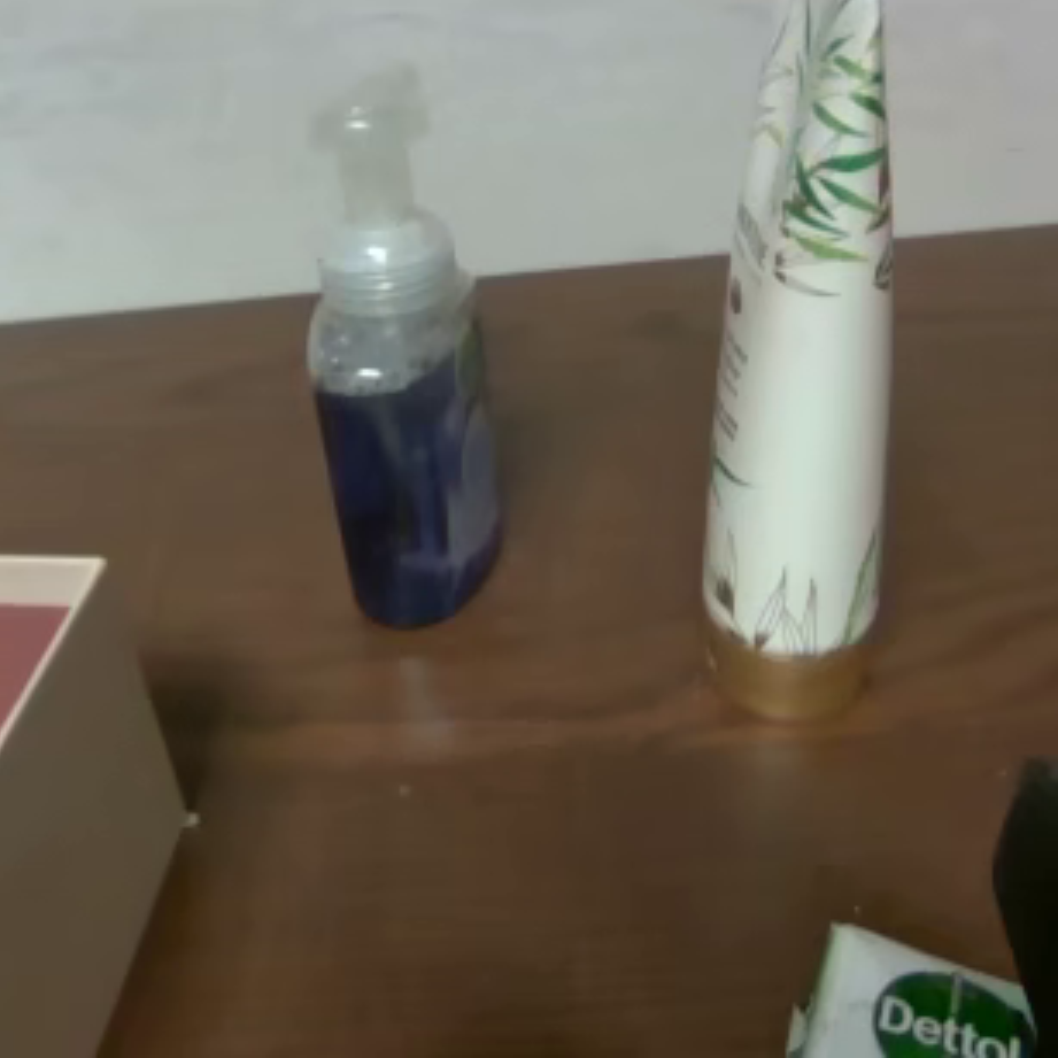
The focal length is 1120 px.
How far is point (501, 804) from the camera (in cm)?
30.7
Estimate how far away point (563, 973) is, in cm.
26.2
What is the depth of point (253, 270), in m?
0.595
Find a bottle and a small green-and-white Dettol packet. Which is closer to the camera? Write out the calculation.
Bottle: pixel (398, 353), depth ≈ 32.6 cm
Small green-and-white Dettol packet: pixel (904, 1004), depth ≈ 21.6 cm
Comparison: 21.6 < 32.6
Closer to the camera: small green-and-white Dettol packet
